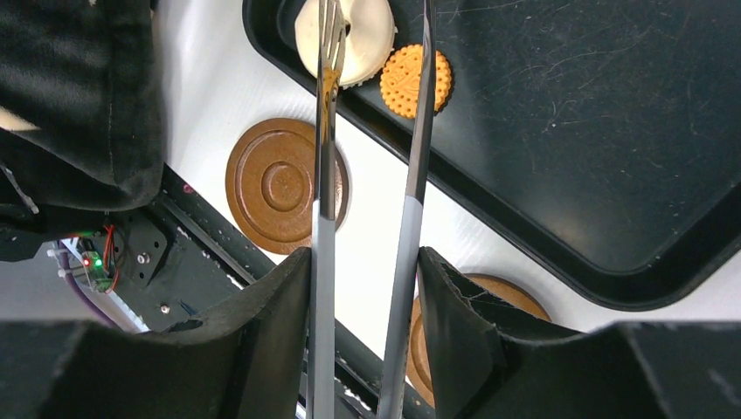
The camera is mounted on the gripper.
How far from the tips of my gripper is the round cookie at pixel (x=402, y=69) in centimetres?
15.4 cm.
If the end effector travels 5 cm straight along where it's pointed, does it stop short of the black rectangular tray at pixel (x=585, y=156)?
yes
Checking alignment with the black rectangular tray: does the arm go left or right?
Should be right.
